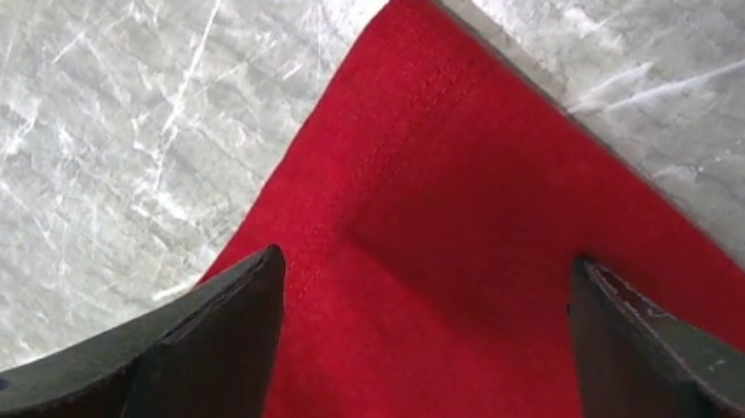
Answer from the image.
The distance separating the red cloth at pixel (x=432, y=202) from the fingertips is 17 millimeters.
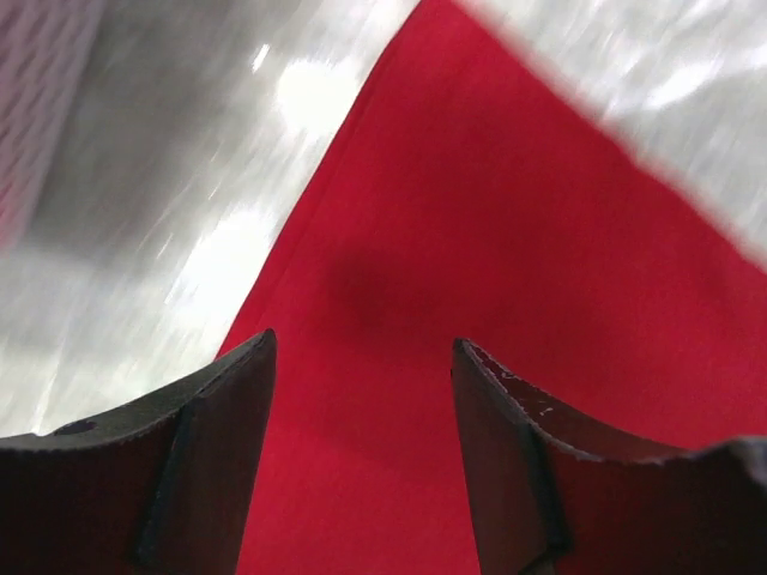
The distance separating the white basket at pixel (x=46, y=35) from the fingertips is 139 millimeters.
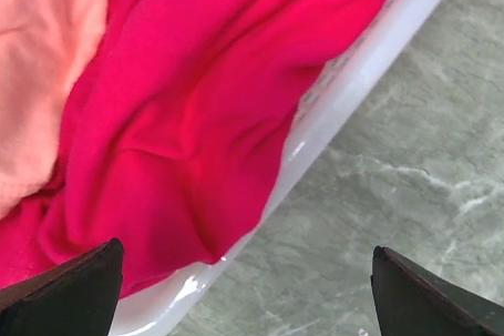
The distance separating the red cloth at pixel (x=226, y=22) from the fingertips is 94 millimeters.
